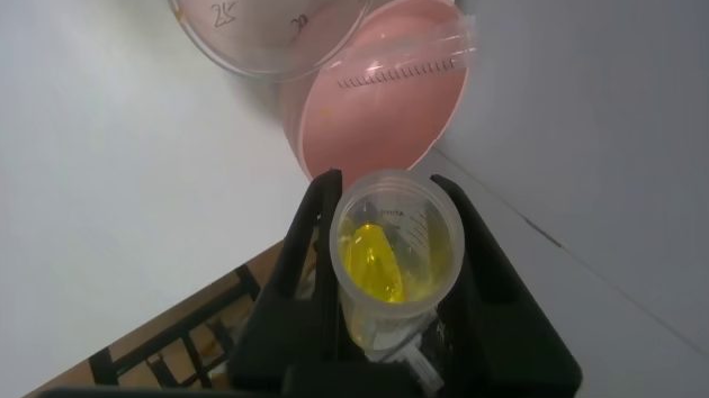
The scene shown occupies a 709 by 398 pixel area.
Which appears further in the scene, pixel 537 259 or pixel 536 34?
pixel 537 259

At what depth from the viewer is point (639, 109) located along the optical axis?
9.93 inches

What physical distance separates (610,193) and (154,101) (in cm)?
35.1

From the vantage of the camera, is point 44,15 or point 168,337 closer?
point 44,15

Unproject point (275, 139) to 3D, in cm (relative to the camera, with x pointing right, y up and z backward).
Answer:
(-6.5, 4.8, -30.0)

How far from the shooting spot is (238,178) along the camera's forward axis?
30.1 centimetres

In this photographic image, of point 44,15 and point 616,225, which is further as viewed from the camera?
point 616,225

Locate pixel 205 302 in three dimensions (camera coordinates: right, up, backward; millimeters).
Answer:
(-358, -250, -872)

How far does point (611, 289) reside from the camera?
1.169ft

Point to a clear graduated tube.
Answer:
(406, 72)

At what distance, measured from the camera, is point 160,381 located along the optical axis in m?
0.749

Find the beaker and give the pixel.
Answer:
(254,36)

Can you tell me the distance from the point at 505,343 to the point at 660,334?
1.252ft

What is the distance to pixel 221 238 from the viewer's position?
1.096ft

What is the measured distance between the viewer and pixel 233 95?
0.827 ft

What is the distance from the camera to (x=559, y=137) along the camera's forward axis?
31.6 centimetres

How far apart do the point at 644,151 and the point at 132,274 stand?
1.332 feet

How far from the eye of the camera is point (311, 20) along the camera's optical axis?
0.251 m

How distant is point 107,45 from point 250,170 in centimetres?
13.5
